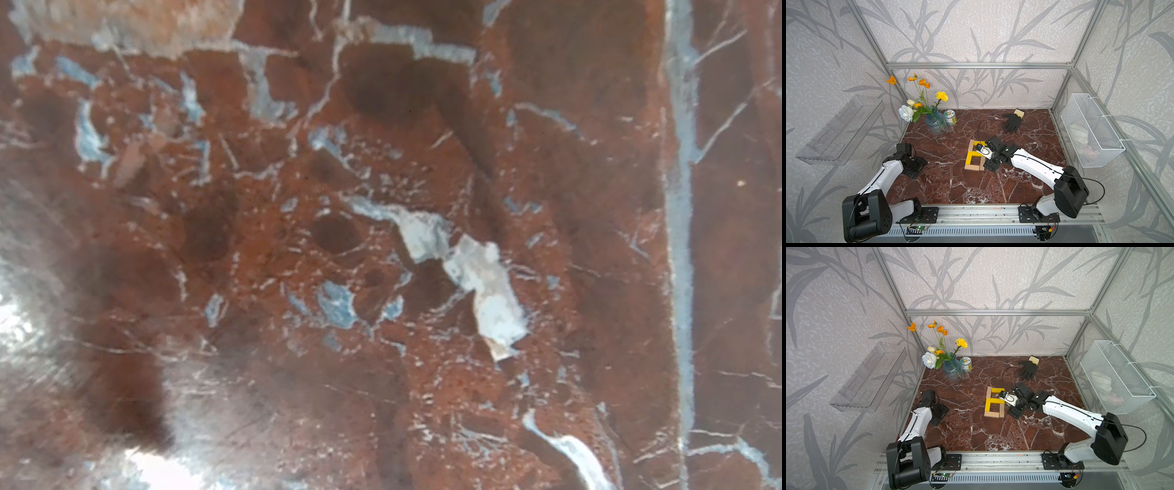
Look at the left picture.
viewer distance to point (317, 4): 10.1 cm.
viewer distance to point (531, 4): 11.6 cm.
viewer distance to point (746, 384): 16.9 cm.
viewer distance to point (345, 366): 12.1 cm.
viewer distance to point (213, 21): 9.5 cm.
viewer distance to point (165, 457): 11.0 cm.
